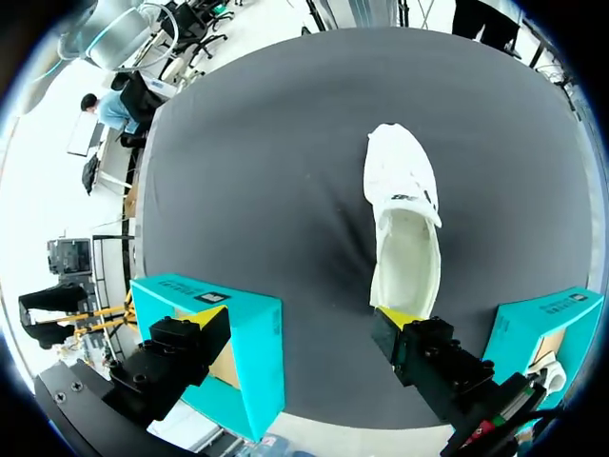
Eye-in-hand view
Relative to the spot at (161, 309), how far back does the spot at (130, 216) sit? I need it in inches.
approximately 56.9 in
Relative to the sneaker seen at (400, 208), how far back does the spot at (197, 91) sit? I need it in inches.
approximately 12.9 in
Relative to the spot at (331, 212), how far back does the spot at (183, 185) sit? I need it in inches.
approximately 5.5 in
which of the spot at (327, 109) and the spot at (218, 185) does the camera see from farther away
the spot at (218, 185)
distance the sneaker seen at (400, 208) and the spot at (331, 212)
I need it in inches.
approximately 7.1 in
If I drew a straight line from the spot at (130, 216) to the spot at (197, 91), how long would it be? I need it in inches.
approximately 92.2 in
